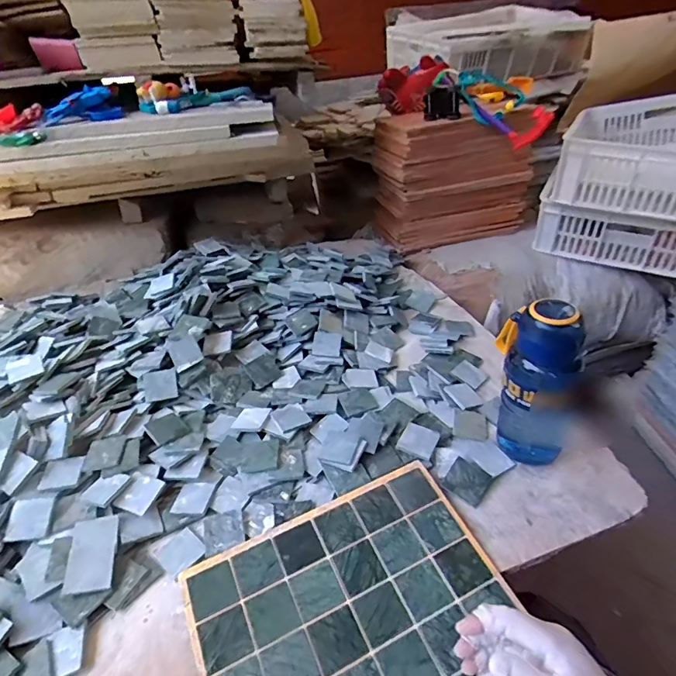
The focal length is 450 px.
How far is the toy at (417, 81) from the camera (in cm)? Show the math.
Edge pixels: (386, 69), (448, 68)
Real size ≈ 17.7 cm
Size in the image = √((448 − 386)² + (69 − 68)²) = 62 px
Distance = focal length × real size / size in the image = 450 × 17.7 / 62 = 128.5 cm
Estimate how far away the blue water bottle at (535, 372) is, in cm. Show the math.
Edge pixels: (544, 299), (528, 465)
Real size ≈ 21.1 cm
Size in the image = √((544 − 528)² + (465 − 299)²) = 167 px
Distance = focal length × real size / size in the image = 450 × 21.1 / 167 = 56.9 cm
